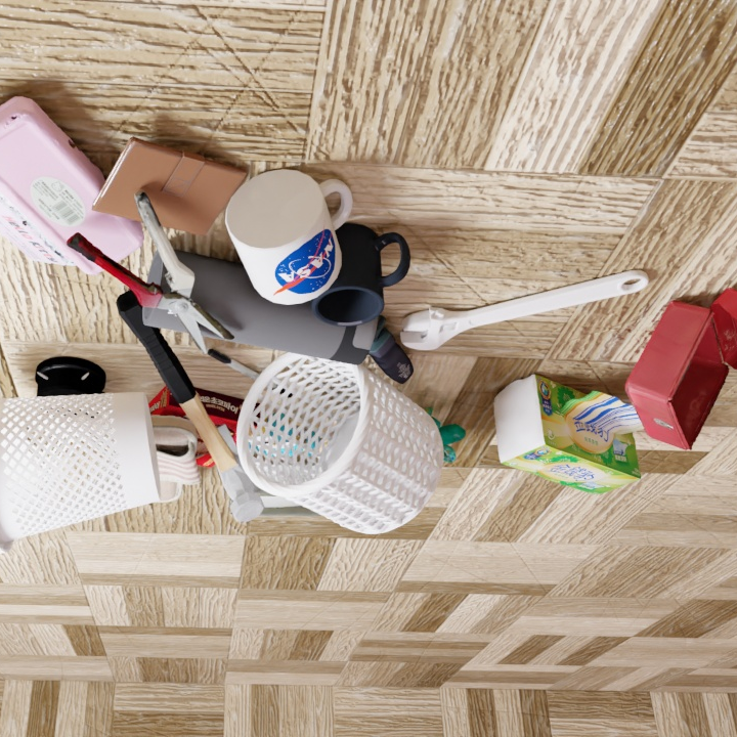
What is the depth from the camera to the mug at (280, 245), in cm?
88.0
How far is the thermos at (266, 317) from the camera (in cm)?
99.0
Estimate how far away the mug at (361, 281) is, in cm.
93.3
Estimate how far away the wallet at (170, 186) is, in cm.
85.3
